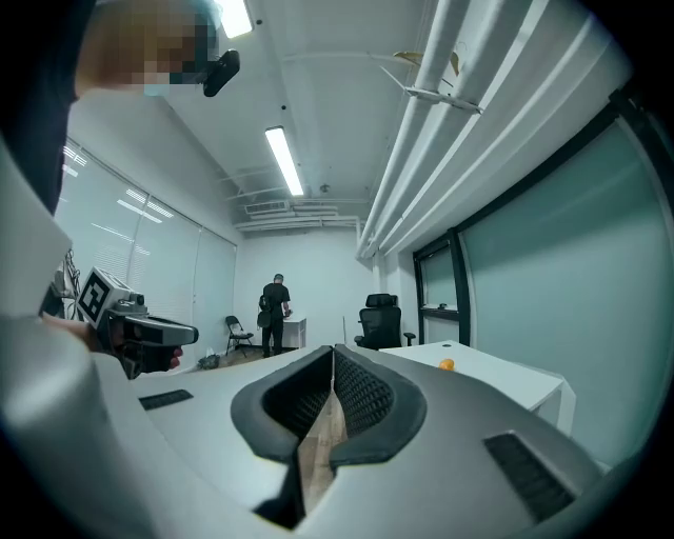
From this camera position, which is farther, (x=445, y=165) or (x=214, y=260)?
(x=214, y=260)

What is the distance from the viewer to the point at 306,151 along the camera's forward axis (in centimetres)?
219.1

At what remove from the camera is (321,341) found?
319.9 centimetres

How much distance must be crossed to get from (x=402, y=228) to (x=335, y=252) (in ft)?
5.957

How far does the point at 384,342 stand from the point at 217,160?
3.917 m

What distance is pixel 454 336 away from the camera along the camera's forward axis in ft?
4.877

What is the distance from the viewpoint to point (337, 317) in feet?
10.840

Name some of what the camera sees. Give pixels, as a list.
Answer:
- food (447, 366)

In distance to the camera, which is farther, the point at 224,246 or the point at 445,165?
the point at 224,246

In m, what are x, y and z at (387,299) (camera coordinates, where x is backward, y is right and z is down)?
(-2.061, 0.704, 0.437)

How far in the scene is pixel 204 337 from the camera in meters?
2.160

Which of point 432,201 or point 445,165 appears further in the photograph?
point 432,201

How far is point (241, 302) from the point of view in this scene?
10.683 feet

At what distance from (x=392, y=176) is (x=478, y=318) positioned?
1.495 m

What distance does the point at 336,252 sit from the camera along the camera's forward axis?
3.588 metres

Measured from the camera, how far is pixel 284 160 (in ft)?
5.745

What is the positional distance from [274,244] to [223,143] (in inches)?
90.59

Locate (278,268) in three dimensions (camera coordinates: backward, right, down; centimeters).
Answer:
(-347.9, -127.3, 4.2)
